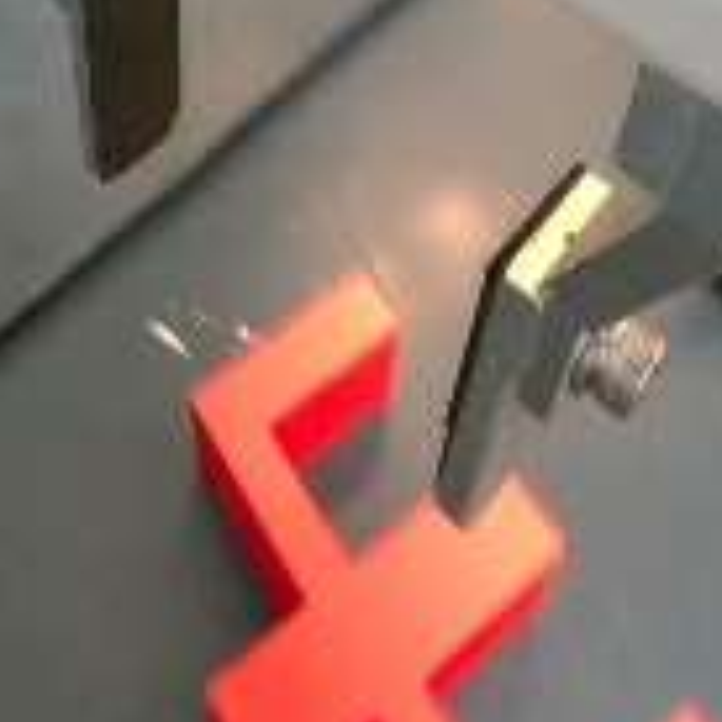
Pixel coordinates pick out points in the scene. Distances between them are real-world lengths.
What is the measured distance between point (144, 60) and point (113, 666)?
0.458 feet

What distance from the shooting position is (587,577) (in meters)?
0.267

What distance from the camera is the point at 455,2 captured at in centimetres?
39.4

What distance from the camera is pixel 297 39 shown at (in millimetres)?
354

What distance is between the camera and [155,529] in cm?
26.0

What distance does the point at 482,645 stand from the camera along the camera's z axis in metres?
0.241

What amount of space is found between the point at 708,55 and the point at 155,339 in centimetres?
24.9

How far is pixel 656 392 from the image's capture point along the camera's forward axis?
0.991 feet

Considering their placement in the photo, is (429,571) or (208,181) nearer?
(429,571)

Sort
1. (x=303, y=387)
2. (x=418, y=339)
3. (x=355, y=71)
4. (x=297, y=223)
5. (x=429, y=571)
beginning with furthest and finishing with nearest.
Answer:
(x=355, y=71) → (x=297, y=223) → (x=418, y=339) → (x=303, y=387) → (x=429, y=571)

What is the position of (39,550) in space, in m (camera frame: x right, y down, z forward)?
(-0.104, 0.046, 0.253)

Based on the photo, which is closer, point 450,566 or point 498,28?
point 450,566

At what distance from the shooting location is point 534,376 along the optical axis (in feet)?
0.402

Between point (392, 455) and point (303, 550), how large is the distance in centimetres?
6.0

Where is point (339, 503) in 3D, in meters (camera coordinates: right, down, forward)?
(-0.007, 0.035, 0.271)

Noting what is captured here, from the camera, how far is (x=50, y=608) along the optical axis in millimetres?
244

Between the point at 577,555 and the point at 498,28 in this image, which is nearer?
the point at 577,555

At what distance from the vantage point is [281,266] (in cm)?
31.5

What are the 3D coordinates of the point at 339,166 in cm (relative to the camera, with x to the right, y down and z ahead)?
(-0.9, -5.9, 34.2)

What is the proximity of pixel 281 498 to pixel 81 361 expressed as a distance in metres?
0.098

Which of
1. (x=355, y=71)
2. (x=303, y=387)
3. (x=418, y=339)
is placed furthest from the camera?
(x=355, y=71)

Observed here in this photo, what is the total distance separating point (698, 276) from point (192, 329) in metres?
0.220

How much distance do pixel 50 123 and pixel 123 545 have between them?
0.121 metres
